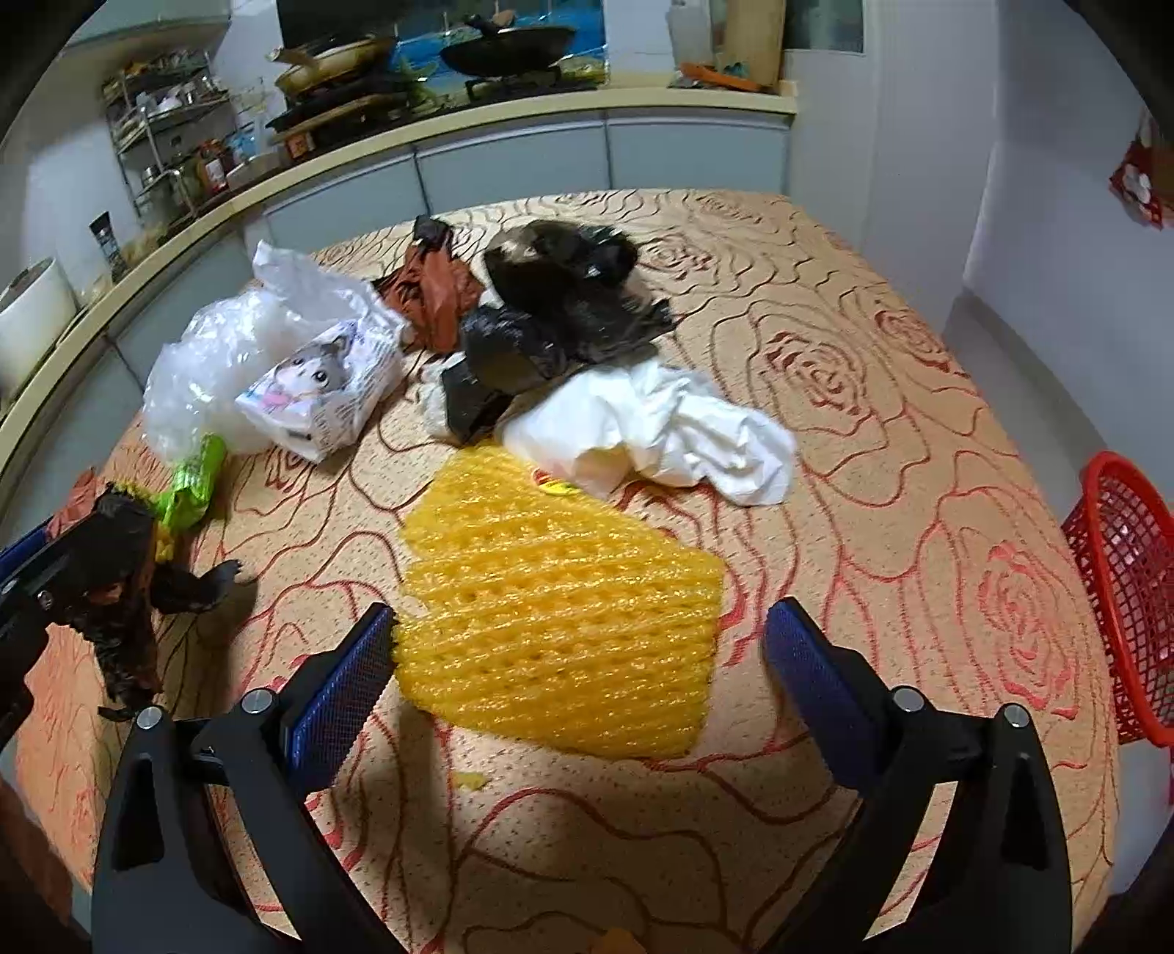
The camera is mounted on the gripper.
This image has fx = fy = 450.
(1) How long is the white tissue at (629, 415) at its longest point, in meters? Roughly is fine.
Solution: approx. 0.10 meters
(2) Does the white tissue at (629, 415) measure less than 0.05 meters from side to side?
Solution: yes
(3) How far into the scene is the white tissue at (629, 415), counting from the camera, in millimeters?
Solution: approx. 132 millimeters
